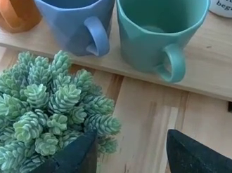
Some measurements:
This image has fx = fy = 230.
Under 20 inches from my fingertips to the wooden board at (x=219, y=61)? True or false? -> True
